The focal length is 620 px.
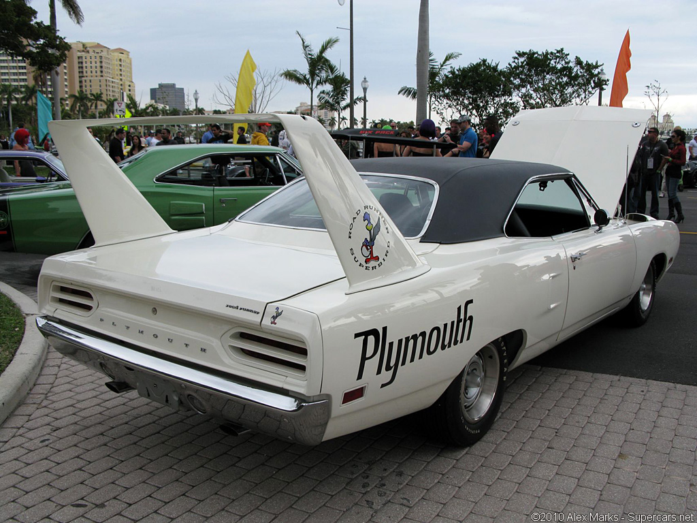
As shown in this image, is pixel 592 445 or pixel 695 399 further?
pixel 695 399

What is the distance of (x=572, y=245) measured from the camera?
12.8 ft

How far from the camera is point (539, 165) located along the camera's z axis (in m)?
4.23

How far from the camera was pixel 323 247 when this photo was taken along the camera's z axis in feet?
10.9

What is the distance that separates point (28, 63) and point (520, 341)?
883 inches

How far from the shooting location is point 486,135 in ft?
38.8

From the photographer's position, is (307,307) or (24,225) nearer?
(307,307)

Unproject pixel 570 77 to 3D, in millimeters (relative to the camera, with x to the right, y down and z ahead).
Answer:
(12871, -10624, 35906)

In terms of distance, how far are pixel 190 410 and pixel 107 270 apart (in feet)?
2.63

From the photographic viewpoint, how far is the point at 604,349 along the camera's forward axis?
478 cm

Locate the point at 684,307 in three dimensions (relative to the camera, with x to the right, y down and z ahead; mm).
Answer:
(3242, 443, 5984)

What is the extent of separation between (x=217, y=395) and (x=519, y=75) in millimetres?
37029

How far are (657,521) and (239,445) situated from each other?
1982mm

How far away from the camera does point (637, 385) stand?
13.3 ft

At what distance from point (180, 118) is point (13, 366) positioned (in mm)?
2127

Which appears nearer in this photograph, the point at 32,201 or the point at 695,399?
the point at 695,399

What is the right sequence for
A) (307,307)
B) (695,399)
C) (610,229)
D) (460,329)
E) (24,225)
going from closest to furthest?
1. (307,307)
2. (460,329)
3. (695,399)
4. (610,229)
5. (24,225)

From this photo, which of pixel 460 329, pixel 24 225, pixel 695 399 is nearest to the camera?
pixel 460 329

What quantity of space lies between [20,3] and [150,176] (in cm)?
1645

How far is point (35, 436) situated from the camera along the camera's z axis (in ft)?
10.9

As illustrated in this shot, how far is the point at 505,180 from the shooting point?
376cm

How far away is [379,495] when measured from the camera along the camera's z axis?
2770mm

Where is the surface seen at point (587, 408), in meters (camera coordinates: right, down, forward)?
(1.43, 0.88, 3.71)
